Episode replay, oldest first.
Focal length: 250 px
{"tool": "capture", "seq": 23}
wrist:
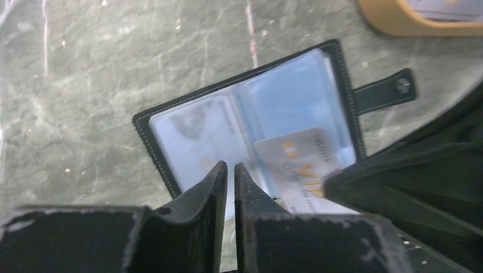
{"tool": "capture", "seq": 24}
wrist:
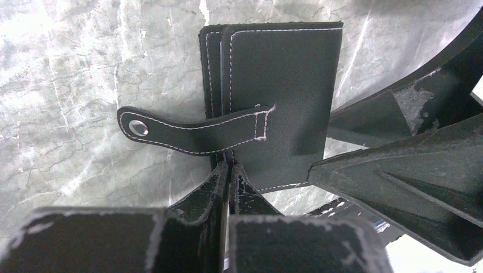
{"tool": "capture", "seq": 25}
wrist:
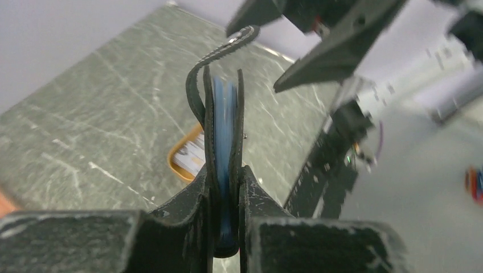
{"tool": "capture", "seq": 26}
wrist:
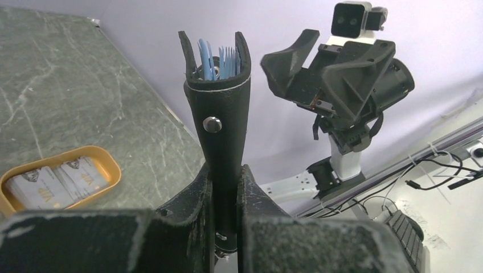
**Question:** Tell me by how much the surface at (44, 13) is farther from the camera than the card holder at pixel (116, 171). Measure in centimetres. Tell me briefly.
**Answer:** The gap is 16.8 centimetres.

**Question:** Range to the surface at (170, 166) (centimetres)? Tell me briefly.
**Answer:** Roughly 69.4 centimetres from the viewpoint.

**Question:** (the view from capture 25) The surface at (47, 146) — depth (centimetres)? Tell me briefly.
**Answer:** 57.1 centimetres, roughly.

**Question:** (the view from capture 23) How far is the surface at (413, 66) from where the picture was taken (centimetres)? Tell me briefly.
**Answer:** It's roughly 19.1 centimetres from the lens.

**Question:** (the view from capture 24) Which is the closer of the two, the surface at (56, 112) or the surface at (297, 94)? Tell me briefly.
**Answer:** The surface at (56, 112) is nearer.

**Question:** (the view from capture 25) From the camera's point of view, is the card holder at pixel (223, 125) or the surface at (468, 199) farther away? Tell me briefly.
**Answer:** The surface at (468, 199).

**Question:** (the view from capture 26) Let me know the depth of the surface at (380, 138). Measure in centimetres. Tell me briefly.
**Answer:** 76.5 centimetres or so.

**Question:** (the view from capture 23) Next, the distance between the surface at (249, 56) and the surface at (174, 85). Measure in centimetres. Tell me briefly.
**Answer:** That's roughly 5.7 centimetres.

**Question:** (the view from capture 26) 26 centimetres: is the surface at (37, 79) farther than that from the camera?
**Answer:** Yes

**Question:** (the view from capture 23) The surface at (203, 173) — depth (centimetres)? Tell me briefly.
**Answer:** About 18.7 centimetres.

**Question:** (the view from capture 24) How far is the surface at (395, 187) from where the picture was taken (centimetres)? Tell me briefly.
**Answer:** Looks like 11.9 centimetres.

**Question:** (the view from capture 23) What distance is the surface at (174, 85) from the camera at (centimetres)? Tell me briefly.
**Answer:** It's roughly 17.5 centimetres from the lens.

